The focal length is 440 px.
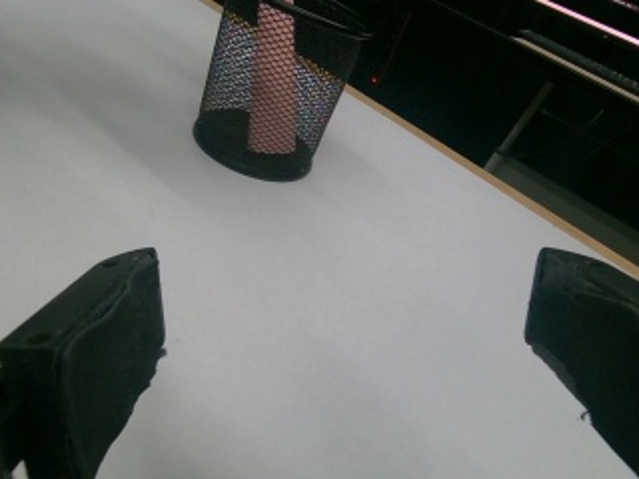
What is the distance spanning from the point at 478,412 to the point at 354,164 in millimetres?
207

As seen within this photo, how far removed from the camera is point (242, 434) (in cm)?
14.1

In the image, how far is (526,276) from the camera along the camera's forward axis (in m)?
0.302

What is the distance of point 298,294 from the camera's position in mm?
201

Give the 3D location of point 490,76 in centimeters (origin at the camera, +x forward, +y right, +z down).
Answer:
(155.1, 60.6, -57.8)

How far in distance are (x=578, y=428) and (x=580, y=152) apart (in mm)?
1572

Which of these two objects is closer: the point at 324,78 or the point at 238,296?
the point at 238,296

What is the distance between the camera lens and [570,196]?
5.074 ft

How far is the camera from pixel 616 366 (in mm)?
73

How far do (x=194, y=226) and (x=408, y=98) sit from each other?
169.7 centimetres

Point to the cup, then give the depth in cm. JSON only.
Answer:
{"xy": [276, 90], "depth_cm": 23.9}

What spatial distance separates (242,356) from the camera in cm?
16.4

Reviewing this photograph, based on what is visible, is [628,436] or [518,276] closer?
[628,436]

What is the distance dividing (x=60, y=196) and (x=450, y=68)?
1.679 meters

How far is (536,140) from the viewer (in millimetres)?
1558

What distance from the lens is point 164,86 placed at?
319 mm

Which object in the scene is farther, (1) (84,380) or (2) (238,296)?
(2) (238,296)

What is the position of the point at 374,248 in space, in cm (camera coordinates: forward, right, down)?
(25.6, 3.2, 0.5)
